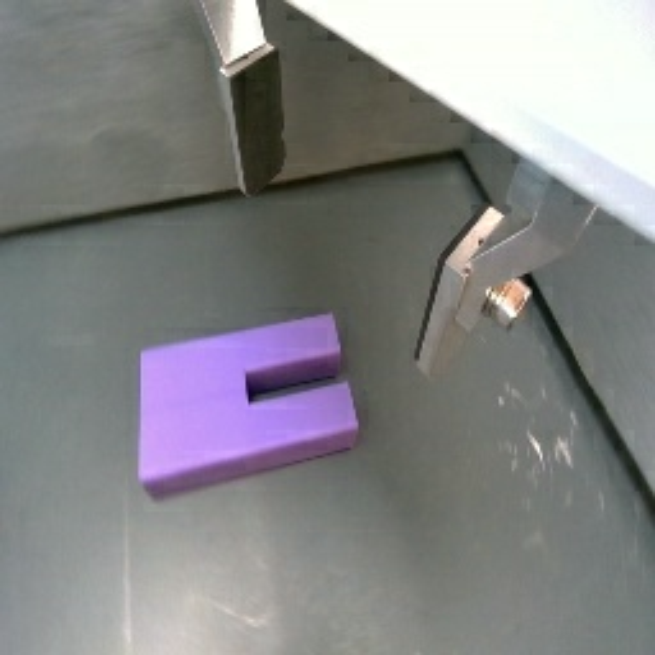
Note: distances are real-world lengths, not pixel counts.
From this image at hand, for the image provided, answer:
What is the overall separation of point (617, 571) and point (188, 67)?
315 millimetres

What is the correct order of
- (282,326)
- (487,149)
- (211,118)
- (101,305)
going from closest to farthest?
(282,326) < (101,305) < (211,118) < (487,149)

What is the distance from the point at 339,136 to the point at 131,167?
0.458 ft

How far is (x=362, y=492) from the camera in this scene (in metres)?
0.197

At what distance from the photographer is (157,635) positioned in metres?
0.166

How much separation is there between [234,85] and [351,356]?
0.133 metres

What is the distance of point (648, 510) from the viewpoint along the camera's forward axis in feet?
0.663

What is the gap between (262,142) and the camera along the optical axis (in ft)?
0.481

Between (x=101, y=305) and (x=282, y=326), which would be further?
(x=101, y=305)

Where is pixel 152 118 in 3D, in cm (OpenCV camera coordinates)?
(-10.7, -10.0, 25.3)

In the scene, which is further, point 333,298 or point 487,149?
point 487,149

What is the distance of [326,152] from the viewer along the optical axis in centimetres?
28.3

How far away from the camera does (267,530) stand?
0.187 m

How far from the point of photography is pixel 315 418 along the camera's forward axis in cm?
19.1

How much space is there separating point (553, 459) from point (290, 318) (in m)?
0.156

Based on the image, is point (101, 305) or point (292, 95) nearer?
point (101, 305)

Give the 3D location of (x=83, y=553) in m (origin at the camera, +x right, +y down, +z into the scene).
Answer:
(-0.106, 0.076, 0.177)

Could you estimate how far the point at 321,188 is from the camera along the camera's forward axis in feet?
0.953

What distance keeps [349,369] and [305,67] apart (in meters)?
0.157

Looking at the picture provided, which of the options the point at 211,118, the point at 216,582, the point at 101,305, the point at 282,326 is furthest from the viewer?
the point at 211,118

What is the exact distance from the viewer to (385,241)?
0.272 m

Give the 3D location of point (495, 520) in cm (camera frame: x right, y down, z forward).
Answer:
(8.6, 7.1, 19.5)

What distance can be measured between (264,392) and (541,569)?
0.491ft
